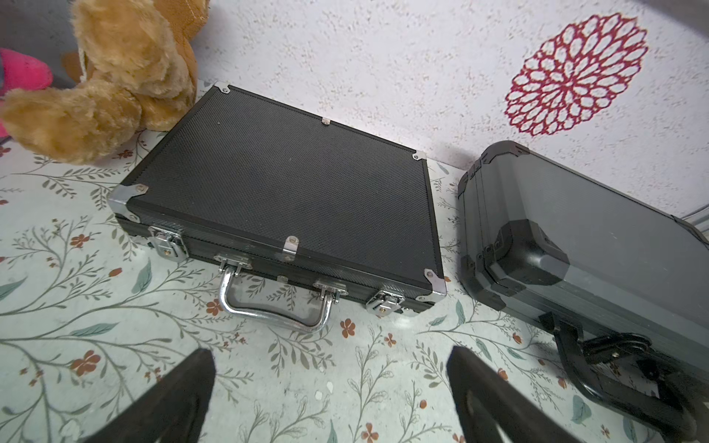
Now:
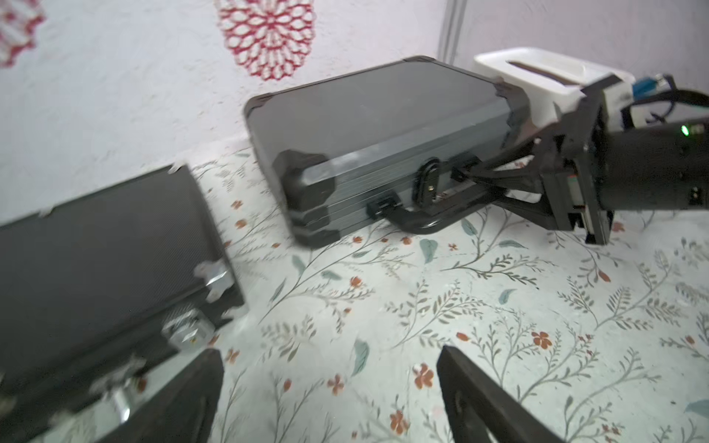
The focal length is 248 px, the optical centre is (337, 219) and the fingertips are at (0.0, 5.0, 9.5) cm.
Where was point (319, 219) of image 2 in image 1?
[507, 288]
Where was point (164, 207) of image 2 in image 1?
[404, 187]
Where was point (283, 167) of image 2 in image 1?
[527, 235]
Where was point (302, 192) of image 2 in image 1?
[527, 266]
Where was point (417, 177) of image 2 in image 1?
[612, 336]
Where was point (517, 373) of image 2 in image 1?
out of view
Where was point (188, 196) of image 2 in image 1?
[423, 192]
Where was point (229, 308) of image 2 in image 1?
[410, 308]
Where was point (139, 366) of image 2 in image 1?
[344, 294]
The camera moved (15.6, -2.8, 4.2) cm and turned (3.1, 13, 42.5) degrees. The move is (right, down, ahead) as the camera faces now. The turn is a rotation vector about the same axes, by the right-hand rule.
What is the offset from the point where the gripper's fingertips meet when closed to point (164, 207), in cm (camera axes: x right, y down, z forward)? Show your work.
Match in image 1: (404, 187)
Lens distortion: small
Corrected for the turn = (404, 187) rotated by (-3.1, -13, -42.5) degrees = (318, 184)
Shift in x = 318 − 164 = 154 px
Pixels from centre = 318 − 337 = -19 px
Depth = (focal length × move right − pixels from centre × move ahead) ÷ shift = (248 × 15.6 − (-19) × 4.2) ÷ 154 = (3868.8 − (-79.8)) ÷ 154 = 3948.6 ÷ 154 = 25.6 cm
Right of the camera = (x − centre x) × depth ÷ focal length = (164 − 337) × 25.6 ÷ 248 = -17.9 cm
Down from the camera = (y − centre y) × depth ÷ focal length = (207 − 219) × 25.6 ÷ 248 = -1.2 cm
Offset = (right, down, depth) − fingertips = (-17.9, -1.2, 25.6) − (0.0, 5.0, 9.5) = (-17.9, -6.2, 16.1) cm
Is that point where the fingertips would close? no
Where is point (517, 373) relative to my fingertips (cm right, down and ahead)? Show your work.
Match in image 1: out of view, so can't triangulate
Depth by eye ≈ 18.3 cm
Right of the camera ≈ 13.4 cm
Down from the camera ≈ 10.7 cm
Offset = (right, down, depth) − fingertips = (13.4, 10.7, 18.3) − (0.0, 5.0, 9.5) = (13.4, 5.7, 8.8) cm
Is that point where the fingertips would close? no
